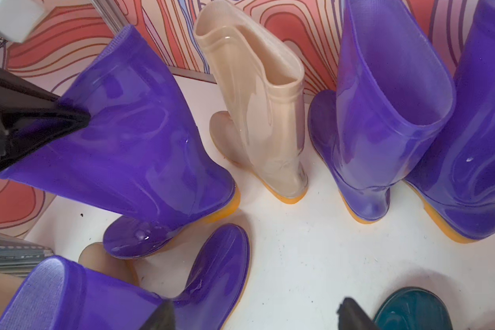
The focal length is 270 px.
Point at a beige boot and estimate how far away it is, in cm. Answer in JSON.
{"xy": [257, 69], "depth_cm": 25.4}
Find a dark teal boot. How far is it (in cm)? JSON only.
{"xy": [412, 319], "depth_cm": 30.2}
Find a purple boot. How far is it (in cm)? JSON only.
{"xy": [376, 124], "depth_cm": 20.7}
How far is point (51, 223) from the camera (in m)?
0.553
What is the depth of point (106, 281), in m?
0.209
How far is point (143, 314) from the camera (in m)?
0.236
